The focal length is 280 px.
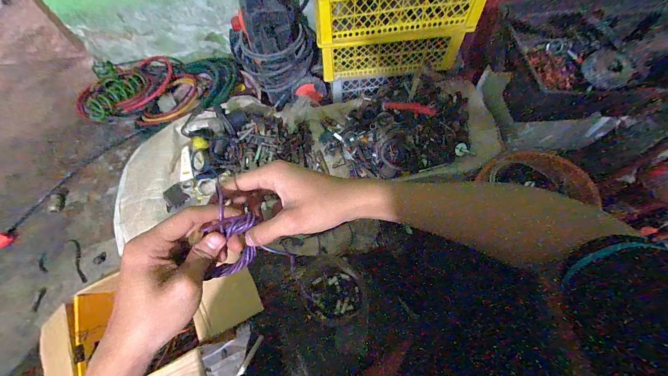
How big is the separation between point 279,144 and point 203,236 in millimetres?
553

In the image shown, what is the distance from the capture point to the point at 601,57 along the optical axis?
1.871 ft

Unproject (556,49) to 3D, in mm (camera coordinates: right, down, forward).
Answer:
(486, -303, 617)

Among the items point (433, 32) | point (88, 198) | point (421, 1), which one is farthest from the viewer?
point (88, 198)

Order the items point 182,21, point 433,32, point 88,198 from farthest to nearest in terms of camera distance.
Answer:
point 182,21, point 88,198, point 433,32

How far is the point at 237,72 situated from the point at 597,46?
3.272 ft

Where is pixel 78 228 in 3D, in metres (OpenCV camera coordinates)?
(-0.779, 0.125, 0.858)

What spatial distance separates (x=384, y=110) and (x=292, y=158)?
28.0cm

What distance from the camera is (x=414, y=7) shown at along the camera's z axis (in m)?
0.739

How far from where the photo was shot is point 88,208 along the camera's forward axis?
34.83 inches

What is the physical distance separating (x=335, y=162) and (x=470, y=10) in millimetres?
554

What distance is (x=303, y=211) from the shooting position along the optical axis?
0.251 m

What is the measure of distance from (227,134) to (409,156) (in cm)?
50.7

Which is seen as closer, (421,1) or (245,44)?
(421,1)

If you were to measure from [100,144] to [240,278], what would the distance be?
818 millimetres

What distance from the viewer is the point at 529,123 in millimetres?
684

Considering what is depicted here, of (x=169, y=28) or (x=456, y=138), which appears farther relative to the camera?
(x=169, y=28)

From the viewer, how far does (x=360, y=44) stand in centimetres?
82.1

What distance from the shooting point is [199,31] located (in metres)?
1.054

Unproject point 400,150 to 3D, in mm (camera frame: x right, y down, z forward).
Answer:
(172, -97, 731)

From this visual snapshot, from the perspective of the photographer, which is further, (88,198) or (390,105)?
(88,198)

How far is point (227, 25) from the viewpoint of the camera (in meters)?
1.040

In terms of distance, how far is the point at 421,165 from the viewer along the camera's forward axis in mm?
723
